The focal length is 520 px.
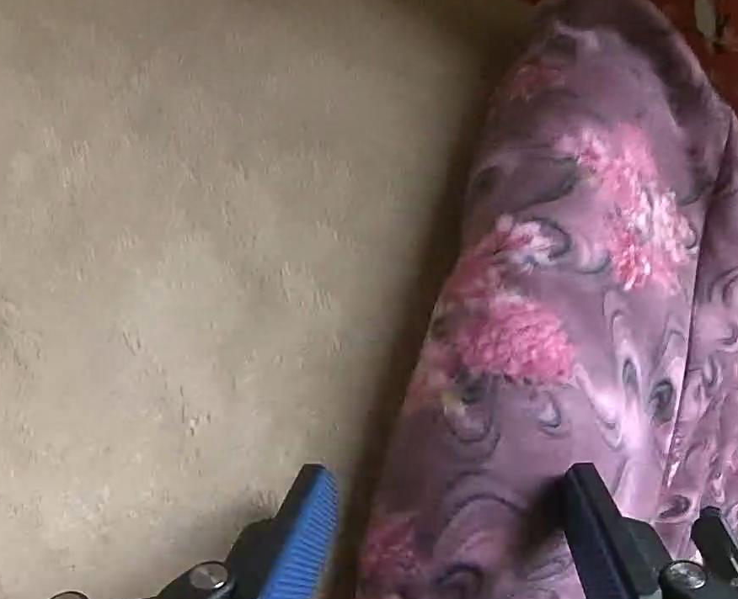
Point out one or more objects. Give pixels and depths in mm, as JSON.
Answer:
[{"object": "garment", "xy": [584, 262], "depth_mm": 146}]

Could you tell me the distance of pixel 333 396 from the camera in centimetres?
15.8

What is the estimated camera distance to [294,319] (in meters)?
0.16

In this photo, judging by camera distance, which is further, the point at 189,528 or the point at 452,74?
the point at 452,74

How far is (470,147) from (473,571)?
0.524 ft

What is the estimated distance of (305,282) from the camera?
0.526 feet

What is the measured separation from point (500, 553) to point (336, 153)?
134 millimetres

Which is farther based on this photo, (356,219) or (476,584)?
(356,219)

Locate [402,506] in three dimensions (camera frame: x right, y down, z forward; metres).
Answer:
(0.008, 0.055, 0.131)

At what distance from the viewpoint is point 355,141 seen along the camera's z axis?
0.583ft

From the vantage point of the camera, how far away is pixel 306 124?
169 mm

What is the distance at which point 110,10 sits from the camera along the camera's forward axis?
136 millimetres

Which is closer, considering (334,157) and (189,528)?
(189,528)

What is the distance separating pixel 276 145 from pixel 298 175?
1.3 centimetres

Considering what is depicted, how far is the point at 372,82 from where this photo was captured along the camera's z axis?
0.19 metres

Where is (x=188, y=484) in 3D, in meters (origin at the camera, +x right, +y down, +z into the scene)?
(-0.051, 0.049, 0.130)

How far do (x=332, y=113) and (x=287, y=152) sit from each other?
2.4 cm

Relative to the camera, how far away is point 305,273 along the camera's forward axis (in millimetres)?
161
